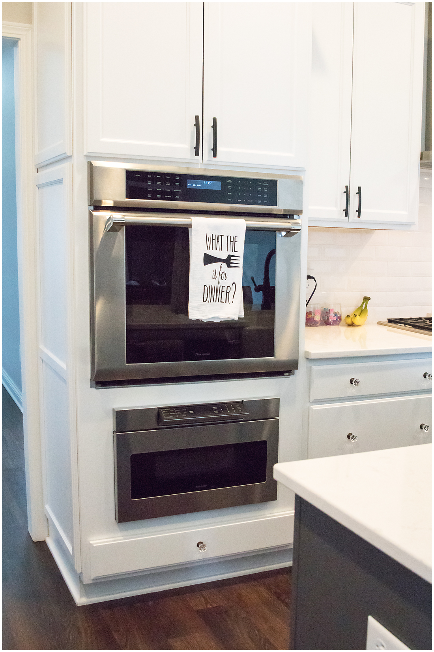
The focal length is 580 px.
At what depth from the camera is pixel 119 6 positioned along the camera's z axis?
1.86 meters

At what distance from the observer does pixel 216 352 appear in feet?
6.95

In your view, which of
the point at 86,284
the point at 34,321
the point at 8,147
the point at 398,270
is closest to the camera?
the point at 86,284

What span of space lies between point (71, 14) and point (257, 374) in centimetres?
138

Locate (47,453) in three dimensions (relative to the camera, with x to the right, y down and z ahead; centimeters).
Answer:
(-73, 55, 248)

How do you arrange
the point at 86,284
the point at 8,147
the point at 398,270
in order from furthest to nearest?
the point at 8,147 > the point at 398,270 > the point at 86,284

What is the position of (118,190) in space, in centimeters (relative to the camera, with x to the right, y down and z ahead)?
(-32, -44, 191)

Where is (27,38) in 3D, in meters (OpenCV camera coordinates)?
(-0.76, -1.16, 2.34)

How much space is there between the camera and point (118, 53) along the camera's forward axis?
1.88m

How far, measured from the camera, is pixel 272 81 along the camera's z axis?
211 centimetres

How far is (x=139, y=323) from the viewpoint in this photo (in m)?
1.99

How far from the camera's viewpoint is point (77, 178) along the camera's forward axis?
6.23 feet

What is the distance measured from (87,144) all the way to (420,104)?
1672 mm

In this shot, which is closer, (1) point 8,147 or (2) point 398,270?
(2) point 398,270

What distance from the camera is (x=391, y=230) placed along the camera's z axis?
3264mm

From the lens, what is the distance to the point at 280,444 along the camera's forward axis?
2281mm

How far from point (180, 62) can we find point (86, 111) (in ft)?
1.23

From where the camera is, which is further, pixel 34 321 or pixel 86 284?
pixel 34 321

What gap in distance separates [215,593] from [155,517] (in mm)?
396

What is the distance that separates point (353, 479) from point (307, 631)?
0.30 m

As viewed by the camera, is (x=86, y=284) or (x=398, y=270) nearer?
(x=86, y=284)

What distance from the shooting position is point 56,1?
198 cm

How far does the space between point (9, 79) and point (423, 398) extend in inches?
143
